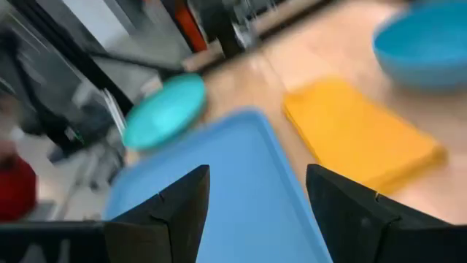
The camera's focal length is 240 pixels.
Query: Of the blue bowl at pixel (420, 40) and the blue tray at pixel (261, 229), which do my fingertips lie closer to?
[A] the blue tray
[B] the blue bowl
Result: [A] the blue tray
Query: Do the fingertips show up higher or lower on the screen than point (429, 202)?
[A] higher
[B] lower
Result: [A] higher
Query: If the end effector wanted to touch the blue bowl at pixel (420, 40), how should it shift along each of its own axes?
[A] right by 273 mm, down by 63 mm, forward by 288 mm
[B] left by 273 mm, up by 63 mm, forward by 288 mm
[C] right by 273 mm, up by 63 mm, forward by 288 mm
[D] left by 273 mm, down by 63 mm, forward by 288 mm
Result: [C] right by 273 mm, up by 63 mm, forward by 288 mm
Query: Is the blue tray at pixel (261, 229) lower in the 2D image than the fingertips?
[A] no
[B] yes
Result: [B] yes
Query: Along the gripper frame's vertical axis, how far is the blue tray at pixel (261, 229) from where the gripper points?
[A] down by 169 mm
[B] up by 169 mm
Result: [A] down by 169 mm
